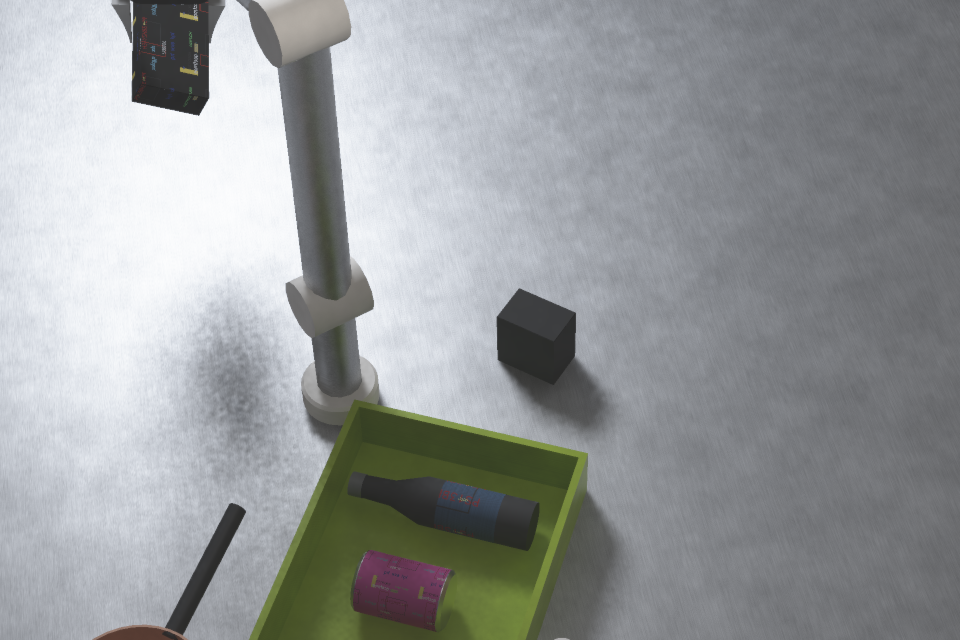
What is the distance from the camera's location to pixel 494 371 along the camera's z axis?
2.602 metres

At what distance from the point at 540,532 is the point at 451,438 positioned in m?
0.160

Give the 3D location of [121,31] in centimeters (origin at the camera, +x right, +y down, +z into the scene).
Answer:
(-54.7, -44.1, 305.3)

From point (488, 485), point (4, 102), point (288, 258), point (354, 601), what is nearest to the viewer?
point (354, 601)

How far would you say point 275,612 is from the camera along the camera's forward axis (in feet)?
7.567

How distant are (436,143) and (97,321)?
55.7cm

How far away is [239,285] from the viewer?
270.9 cm

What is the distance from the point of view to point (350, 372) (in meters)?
2.507

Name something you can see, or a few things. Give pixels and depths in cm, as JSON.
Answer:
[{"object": "bottle", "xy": [454, 507], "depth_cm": 239.1}, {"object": "can", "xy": [403, 590], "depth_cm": 230.0}]

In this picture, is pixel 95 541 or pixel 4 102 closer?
pixel 95 541

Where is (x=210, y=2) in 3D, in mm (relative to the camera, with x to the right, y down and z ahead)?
(-337, -397, 2499)

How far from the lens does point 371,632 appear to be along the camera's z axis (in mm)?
2345

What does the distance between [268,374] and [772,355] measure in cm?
65.8

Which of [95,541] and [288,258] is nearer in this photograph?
[95,541]

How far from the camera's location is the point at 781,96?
2930mm

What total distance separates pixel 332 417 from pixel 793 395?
1.938 ft

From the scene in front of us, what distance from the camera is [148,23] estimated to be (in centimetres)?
255.5

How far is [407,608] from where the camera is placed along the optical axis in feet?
7.549
